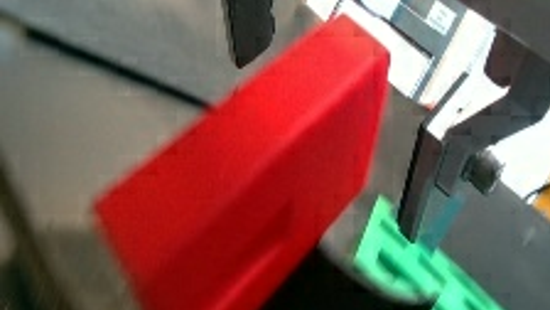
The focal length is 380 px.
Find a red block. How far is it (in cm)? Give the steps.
Location: (205, 232)
Endpoints: (139, 298), (384, 53)
Apparent size = √((384 − 139)² + (298 − 53)²) = 346 px
Real size ≈ 9.5 cm
Depth = focal length × real size ÷ apparent size = 380 × 9.5 ÷ 346 = 10.4 cm
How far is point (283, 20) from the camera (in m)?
0.613
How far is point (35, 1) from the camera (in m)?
0.269
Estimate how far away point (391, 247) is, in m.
0.287
